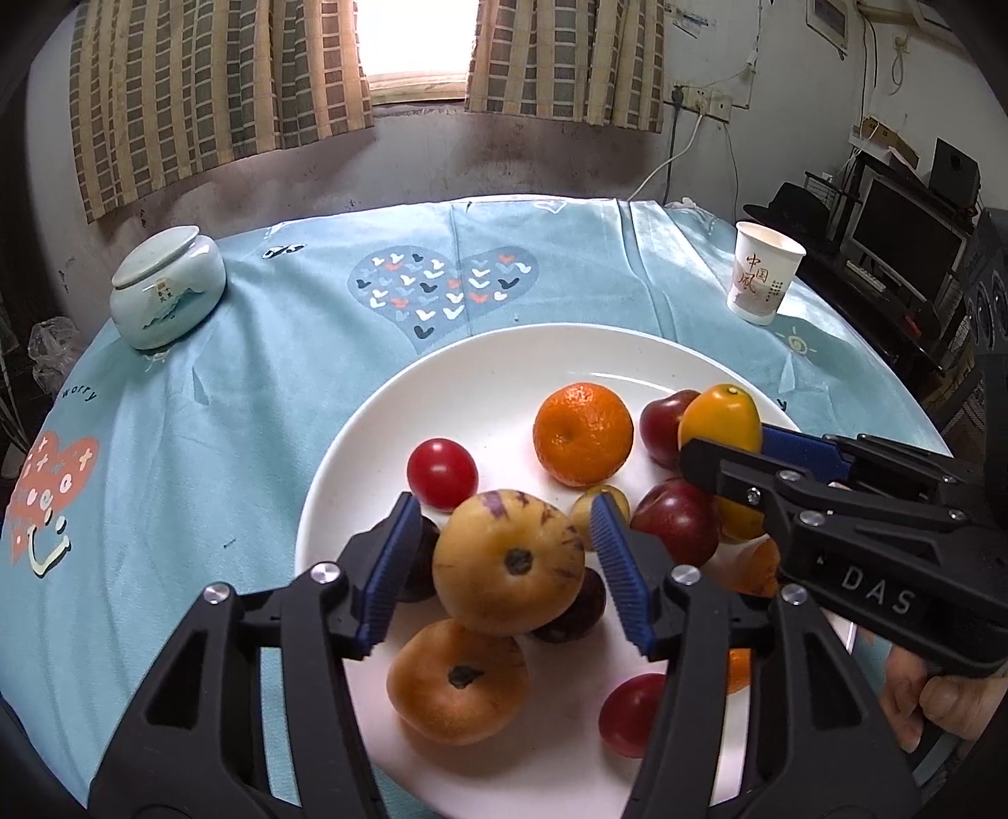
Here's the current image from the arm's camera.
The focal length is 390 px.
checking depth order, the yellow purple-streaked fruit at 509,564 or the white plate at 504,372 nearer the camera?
The yellow purple-streaked fruit is in front.
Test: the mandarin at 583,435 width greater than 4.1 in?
No
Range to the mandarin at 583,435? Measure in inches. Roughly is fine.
Approximately 6 in.
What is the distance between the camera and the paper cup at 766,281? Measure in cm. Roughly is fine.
Close to 28 cm.
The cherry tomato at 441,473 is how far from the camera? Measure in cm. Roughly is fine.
I'd estimate 16 cm.
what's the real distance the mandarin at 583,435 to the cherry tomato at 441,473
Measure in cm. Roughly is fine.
Somewhere around 6 cm.
